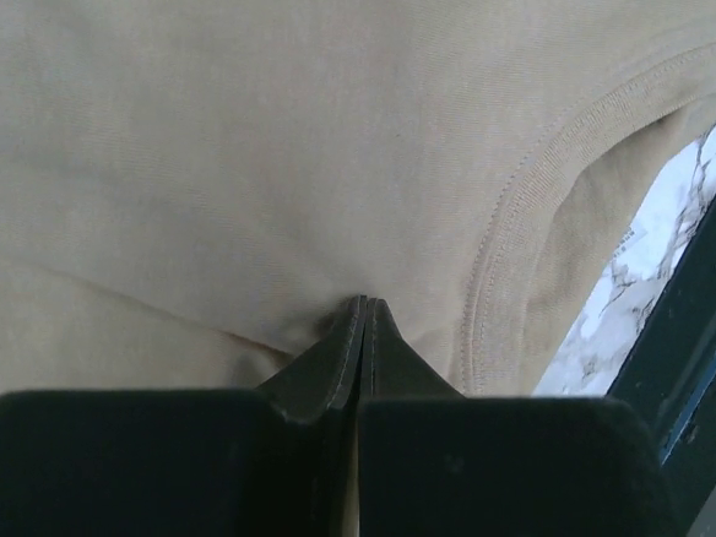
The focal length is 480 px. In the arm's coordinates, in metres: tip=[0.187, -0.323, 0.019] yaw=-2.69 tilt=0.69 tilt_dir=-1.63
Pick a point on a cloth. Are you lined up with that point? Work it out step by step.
Cloth: pixel (251, 137)
Spot straight below the gripper: (365, 305)
Gap right in the picture ≈ -0.031 m
Gap up in the picture ≈ 0.053 m
Picture right, in the arm's axes = (cos(yaw), sin(yaw)) = (cos(-2.69), sin(-2.69)) = (-0.900, -0.436)
Picture up, in the arm's axes = (-sin(yaw), cos(yaw)) = (0.436, -0.900)
Move = gap right · picture right + gap up · picture up = -0.031 · (-0.900, -0.436) + 0.053 · (0.436, -0.900) = (0.051, -0.034) m
Target = tip + move = (0.187, -0.323) + (0.051, -0.034) = (0.238, -0.357) m
Length of the move = √(0.051² + (-0.034)²) = 0.061 m
Lined up (within 0.02 m)? 0.061 ≥ 0.02, so no
